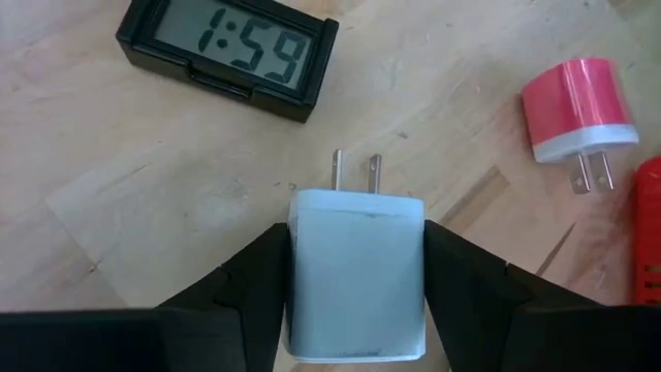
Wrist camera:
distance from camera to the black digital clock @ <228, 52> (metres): 0.108
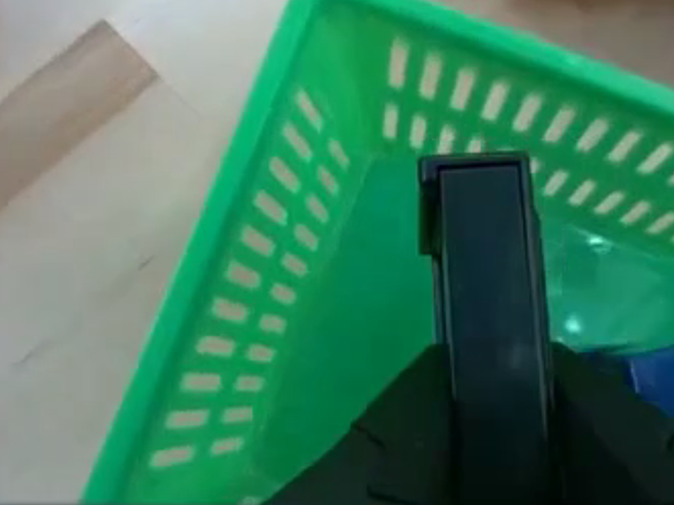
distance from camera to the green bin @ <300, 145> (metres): 0.132
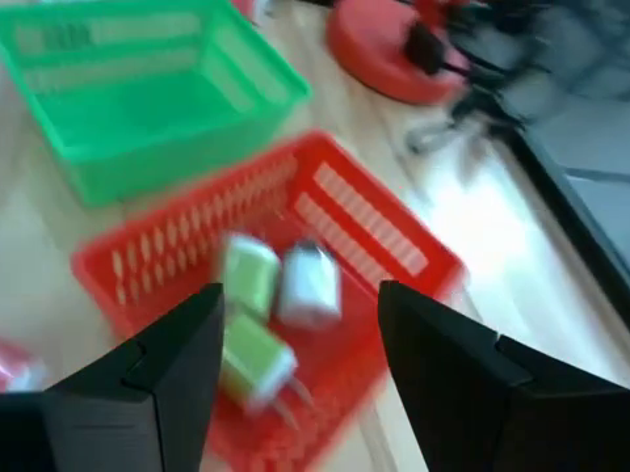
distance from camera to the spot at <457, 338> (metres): 0.075
